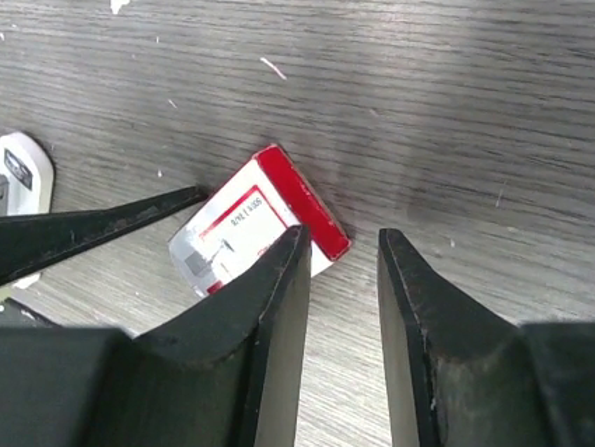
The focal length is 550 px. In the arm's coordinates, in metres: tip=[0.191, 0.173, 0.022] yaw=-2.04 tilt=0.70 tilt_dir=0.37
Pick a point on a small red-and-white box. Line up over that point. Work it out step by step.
Small red-and-white box: at (266, 199)
Going straight down, the gripper lands at: (369, 215)
Error right in the image ~ -0.029 m
Error up in the image ~ 0.002 m
Image right, in the arm's axes = (cos(yaw), sin(yaw)) = (cos(-2.04), sin(-2.04)) = (-0.452, -0.892)
Image up, in the arm's axes = (-sin(yaw), cos(yaw)) = (0.892, -0.452)
Move = error right * image right + error up * image up = -0.029 * (-0.452, -0.892) + 0.002 * (0.892, -0.452) = (0.015, 0.025) m
New position = tip + move = (0.191, 0.173) + (0.015, 0.025) = (0.206, 0.198) m
Distance to move = sqrt(0.015**2 + 0.025**2) = 0.029 m
Lined up before moving (within 0.02 m)? 0.029 >= 0.02, so no
